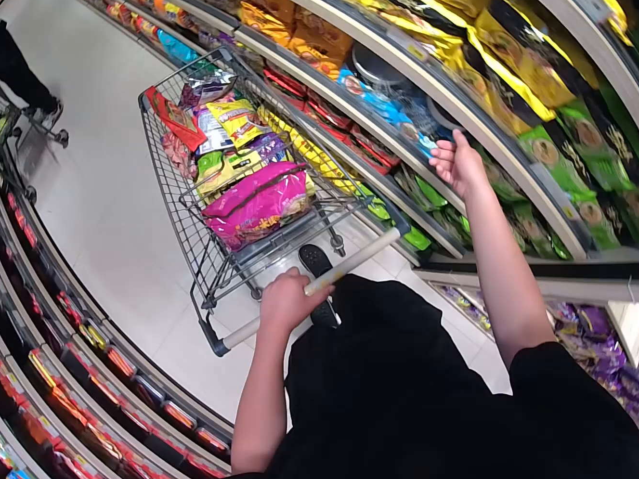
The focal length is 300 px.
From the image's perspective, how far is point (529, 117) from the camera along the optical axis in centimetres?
39.4

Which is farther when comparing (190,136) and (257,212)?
(190,136)

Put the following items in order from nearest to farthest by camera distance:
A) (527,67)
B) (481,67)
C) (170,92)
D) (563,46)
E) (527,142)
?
(563,46)
(527,67)
(481,67)
(527,142)
(170,92)

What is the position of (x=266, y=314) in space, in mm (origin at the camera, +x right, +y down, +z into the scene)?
(-101, 142, 543)

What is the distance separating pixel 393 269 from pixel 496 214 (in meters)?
1.167

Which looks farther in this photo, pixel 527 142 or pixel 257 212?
pixel 257 212

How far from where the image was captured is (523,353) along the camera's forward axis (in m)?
0.306

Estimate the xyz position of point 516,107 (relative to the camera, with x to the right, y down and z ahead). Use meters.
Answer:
(0.337, -0.229, 0.393)

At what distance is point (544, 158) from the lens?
1.444 feet

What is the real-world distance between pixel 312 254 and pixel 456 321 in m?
0.862

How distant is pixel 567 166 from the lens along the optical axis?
0.397 m

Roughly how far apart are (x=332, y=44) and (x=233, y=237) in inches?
21.76

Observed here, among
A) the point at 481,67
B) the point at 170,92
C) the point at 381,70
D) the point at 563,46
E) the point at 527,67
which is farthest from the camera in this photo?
the point at 170,92

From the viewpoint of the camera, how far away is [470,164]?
1.595 feet

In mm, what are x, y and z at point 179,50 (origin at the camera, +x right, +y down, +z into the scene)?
(-699, -906, 1107)

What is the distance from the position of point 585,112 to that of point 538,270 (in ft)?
3.619

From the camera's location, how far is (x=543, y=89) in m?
0.328

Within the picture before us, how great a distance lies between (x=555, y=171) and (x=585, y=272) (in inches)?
30.51

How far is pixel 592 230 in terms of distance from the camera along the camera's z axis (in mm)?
463

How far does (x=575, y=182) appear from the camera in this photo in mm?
409

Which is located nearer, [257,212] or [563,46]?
[563,46]

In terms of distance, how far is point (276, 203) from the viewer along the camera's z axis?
2.292 feet

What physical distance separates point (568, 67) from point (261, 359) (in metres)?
0.683
